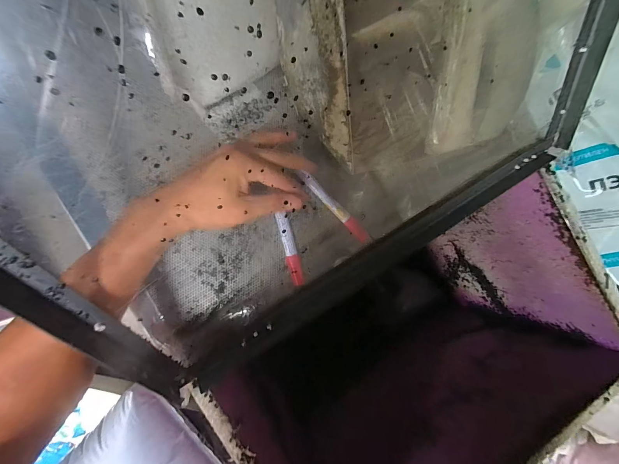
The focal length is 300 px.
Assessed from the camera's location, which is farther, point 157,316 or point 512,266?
point 512,266

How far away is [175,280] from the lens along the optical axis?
36.1 centimetres

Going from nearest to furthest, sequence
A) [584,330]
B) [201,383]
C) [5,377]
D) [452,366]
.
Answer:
[5,377], [201,383], [584,330], [452,366]

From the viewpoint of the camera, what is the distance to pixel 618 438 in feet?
2.953

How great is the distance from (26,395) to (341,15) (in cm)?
38.7

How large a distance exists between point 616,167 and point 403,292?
0.537 metres

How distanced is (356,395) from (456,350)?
27.2cm

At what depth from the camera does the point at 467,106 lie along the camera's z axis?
0.350m

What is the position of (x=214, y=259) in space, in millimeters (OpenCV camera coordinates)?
(-117, 34, 366)

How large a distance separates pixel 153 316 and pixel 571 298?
0.725 m

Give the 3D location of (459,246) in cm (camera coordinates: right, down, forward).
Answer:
(40.2, 4.0, 79.0)

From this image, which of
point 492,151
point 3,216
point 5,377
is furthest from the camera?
point 492,151

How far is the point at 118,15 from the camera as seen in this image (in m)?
0.166

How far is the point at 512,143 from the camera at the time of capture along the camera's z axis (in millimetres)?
457

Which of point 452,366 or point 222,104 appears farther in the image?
point 452,366

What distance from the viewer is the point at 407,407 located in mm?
646

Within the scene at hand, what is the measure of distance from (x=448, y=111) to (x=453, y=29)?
0.260 ft

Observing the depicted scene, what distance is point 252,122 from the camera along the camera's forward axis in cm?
38.9

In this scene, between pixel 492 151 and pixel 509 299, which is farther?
pixel 509 299

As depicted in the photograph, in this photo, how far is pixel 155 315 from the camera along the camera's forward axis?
360mm

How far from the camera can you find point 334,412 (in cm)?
71.7

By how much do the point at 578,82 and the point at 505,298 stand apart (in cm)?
51.7

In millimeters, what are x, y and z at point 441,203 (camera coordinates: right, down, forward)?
(187, -40, 419)
